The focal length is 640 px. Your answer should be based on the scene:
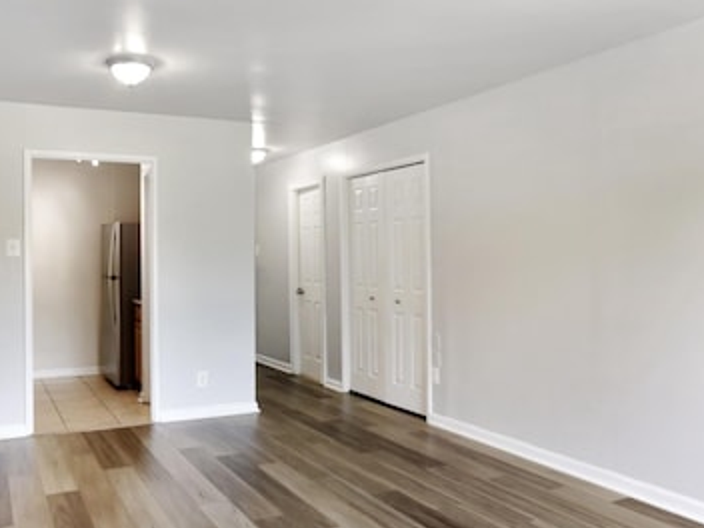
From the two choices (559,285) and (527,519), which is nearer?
(527,519)

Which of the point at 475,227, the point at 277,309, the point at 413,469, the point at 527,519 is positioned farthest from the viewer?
the point at 277,309

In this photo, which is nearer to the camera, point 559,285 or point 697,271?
point 697,271

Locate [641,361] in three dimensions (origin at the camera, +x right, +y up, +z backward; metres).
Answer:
(1.48, -0.51, -3.62)

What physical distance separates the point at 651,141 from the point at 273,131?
302cm

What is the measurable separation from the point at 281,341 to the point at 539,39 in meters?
4.56

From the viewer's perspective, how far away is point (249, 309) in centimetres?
519

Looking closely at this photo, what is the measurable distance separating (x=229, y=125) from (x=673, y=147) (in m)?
3.10

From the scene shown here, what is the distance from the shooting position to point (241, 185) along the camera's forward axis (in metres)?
5.14

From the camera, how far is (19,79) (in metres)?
3.67

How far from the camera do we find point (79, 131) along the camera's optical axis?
4472mm

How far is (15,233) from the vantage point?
165 inches

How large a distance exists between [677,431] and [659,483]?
30cm

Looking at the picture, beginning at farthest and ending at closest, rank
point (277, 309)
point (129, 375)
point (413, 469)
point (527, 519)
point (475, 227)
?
point (277, 309) → point (129, 375) → point (475, 227) → point (413, 469) → point (527, 519)

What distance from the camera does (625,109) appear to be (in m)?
3.68

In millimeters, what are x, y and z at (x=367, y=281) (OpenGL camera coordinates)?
(107, -154, -5845)

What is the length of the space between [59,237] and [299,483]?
4.35m

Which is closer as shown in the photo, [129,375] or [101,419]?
[101,419]

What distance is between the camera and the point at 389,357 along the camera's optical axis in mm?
5559

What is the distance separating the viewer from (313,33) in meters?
3.23

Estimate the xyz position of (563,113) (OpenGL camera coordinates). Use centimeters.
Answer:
(121, 89, -402)

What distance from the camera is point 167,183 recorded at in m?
4.83

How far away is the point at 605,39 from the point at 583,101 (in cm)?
40
